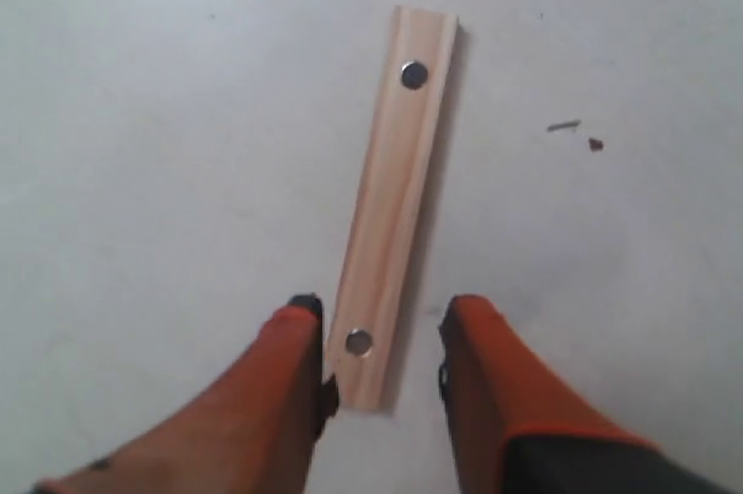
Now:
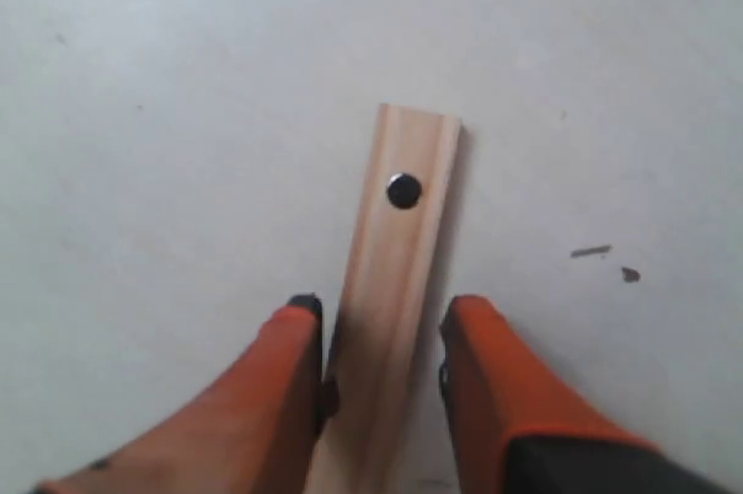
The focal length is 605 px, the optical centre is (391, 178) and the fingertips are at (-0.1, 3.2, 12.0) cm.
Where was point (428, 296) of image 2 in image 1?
[431, 169]
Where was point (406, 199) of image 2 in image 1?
[415, 81]
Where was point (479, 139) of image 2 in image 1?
[473, 37]
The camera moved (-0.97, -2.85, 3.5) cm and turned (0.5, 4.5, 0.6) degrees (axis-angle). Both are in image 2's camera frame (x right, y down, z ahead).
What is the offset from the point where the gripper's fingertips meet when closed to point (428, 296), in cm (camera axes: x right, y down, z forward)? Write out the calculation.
Match in image 1: (431, 169)
Lens distortion: small
With the camera's turn undone = (431, 169) rotated by (-0.5, -4.5, -0.6) degrees = (383, 174)
Shift in y = 174 - 296 = -122 px
Pixels from centre = 174 - 178 = -4 px
Depth = (focal length × move down - pixels from centre × move ahead) / shift = (605 × (-2.85) - (-4) × 3.5) / (-122) = (-1724.25 - (-14)) / (-122) = -1710.25 / (-122) = 14.0 cm
Right of the camera = (x - centre x) × depth / focal length = (428 - 391) × 14.0 / 605 = 0.9 cm
Down from the camera = (y - centre y) × depth / focal length = (296 - 178) × 14.0 / 605 = 2.7 cm
From the fingertips = (right, down, depth) - fingertips = (0.9, 2.7, 14.0) - (-0.1, 3.2, 12.0) = (1.0, -0.5, 2.0) cm
Between the fingers? no
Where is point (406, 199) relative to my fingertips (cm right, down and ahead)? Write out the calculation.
Match in image 1: (415, 81)
Lens distortion: small
With the camera's turn undone = (415, 81) rotated by (-0.5, -4.5, -0.6) degrees = (366, 86)
Shift in y = 86 - 199 = -113 px
Pixels from centre = 86 - 178 = -92 px
Depth = (focal length × move down - pixels from centre × move ahead) / shift = (605 × (-2.85) - (-92) × 3.5) / (-113) = (-1724.25 - (-322)) / (-113) = -1402.25 / (-113) = 12.4 cm
Right of the camera = (x - centre x) × depth / focal length = (406 - 391) × 12.4 / 605 = 0.3 cm
Down from the camera = (y - centre y) × depth / focal length = (199 - 178) × 12.4 / 605 = 0.4 cm
From the fingertips = (right, down, depth) - fingertips = (0.3, 0.4, 12.4) - (-0.1, 3.2, 12.0) = (0.4, -2.8, 0.4) cm
Between the fingers? no
